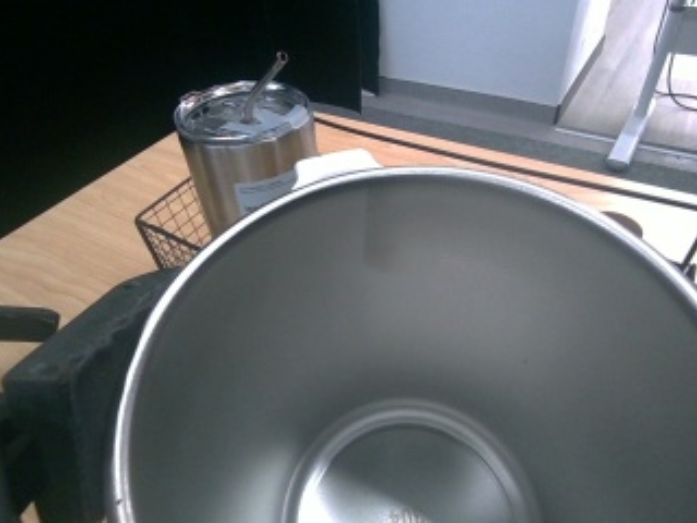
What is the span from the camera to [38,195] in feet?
3.732

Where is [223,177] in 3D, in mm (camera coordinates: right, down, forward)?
(-76, -51, 290)

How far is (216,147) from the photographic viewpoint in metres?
0.278

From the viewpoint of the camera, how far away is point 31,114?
107.6cm

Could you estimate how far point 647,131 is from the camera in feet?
5.573

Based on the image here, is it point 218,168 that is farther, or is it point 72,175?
point 72,175

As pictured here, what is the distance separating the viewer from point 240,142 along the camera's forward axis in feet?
0.897

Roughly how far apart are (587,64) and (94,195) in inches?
83.73

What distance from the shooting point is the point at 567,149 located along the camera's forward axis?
166.9 cm

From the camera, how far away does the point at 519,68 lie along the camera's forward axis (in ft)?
5.869

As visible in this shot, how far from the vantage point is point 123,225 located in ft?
1.679

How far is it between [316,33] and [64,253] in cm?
123.7

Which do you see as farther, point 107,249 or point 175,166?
point 175,166

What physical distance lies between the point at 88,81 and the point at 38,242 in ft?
2.751

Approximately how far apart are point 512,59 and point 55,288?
1797mm

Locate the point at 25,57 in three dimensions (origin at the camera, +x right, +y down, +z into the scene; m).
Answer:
(-0.699, -0.441, 1.033)

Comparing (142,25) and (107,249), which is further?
(142,25)
